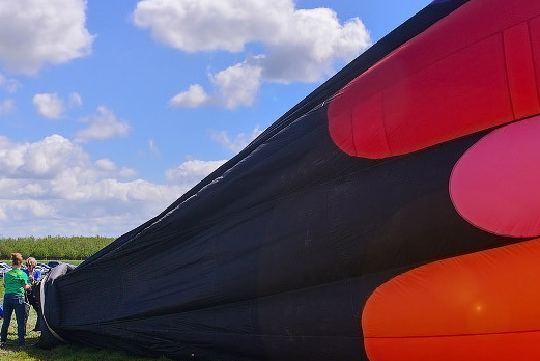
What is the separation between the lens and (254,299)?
7.33 m

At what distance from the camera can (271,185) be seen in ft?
24.2

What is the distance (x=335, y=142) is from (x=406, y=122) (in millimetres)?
831

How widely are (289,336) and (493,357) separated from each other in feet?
6.58

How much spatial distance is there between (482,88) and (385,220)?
4.85 ft

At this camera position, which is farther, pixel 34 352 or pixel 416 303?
pixel 34 352

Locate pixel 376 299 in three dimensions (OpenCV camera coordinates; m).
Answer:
(0.99, 1.09, 6.49)

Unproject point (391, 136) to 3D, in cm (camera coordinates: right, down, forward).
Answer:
(115, -42, 651)

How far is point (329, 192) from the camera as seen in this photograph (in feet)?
22.5

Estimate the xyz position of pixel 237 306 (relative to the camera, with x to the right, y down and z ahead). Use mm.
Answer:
(-333, 1317, 7466)

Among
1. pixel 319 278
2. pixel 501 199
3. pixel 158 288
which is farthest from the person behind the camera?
pixel 158 288

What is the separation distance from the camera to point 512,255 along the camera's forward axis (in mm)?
5802

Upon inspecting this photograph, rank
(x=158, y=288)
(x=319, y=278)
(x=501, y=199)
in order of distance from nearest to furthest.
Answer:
(x=501, y=199) < (x=319, y=278) < (x=158, y=288)

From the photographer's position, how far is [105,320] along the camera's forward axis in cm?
856

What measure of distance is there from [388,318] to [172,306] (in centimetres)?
263

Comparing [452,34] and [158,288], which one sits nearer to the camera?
[452,34]

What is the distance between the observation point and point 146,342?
8.14m

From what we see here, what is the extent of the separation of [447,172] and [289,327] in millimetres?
2247

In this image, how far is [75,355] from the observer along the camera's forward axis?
842cm

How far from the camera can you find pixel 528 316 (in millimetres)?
5767

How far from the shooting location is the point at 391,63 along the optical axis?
6814 millimetres

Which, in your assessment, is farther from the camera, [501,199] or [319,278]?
[319,278]

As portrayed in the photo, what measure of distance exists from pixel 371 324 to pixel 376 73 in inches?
96.3
